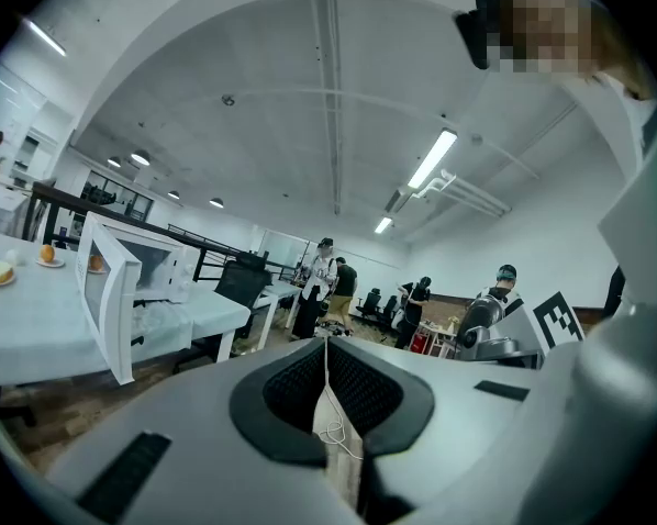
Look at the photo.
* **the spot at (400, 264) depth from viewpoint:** 567.1 centimetres.
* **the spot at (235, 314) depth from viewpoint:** 81.2 centimetres.
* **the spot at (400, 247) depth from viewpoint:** 569.3 centimetres.
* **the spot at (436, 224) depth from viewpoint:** 379.6 centimetres.
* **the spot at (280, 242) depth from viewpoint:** 533.1 centimetres.
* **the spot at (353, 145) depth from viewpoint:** 255.8 centimetres.
